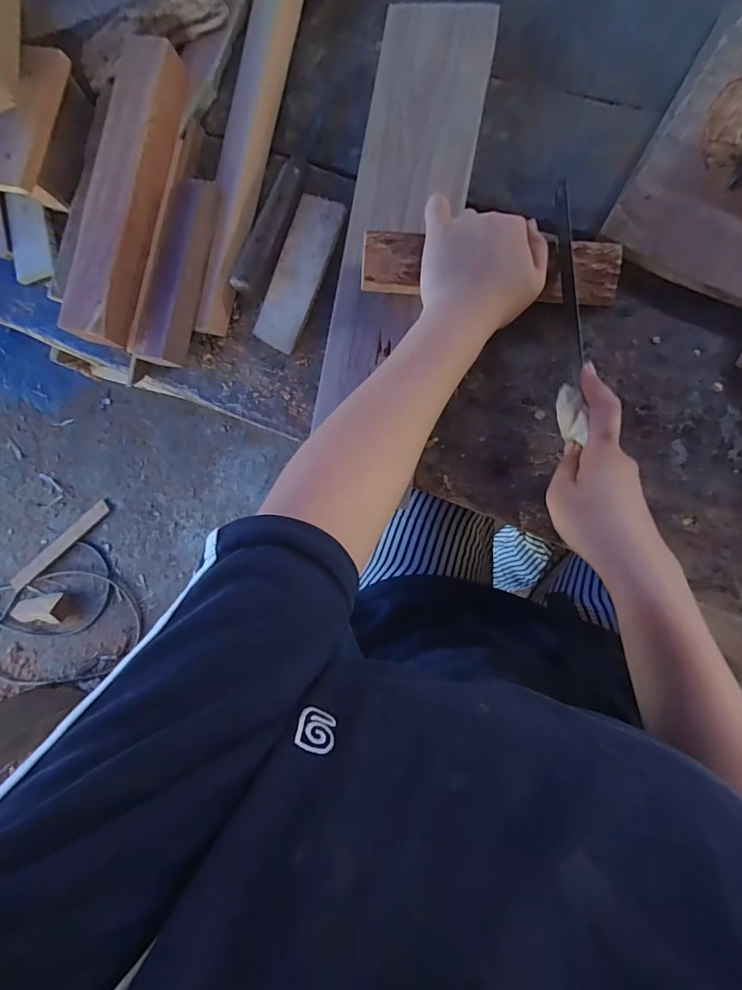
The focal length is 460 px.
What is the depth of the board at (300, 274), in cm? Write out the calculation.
Opposite edges: (326, 198), (271, 347)
Actual size ≈ 15.8 cm
Size in pixels = √((326 − 271)² + (347 − 198)²) = 159 px
Distance = focal length × actual size ÷ size in pixels = 460 × 15.8 ÷ 159 = 45.7 cm
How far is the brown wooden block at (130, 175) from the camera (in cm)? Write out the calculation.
Opposite edges: (164, 39), (88, 340)
Actual size ≈ 31.5 cm
Size in pixels = √((164 − 88)² + (340 − 39)²) = 310 px
Distance = focal length × actual size ÷ size in pixels = 460 × 31.5 ÷ 310 = 46.7 cm
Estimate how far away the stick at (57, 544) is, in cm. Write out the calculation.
Opposite edges: (11, 589), (108, 503)
Actual size ≈ 35.2 cm
Size in pixels = √((108 − 11)² + (589 − 503)²) = 130 px
Distance = focal length × actual size ÷ size in pixels = 460 × 35.2 ÷ 130 = 124.6 cm
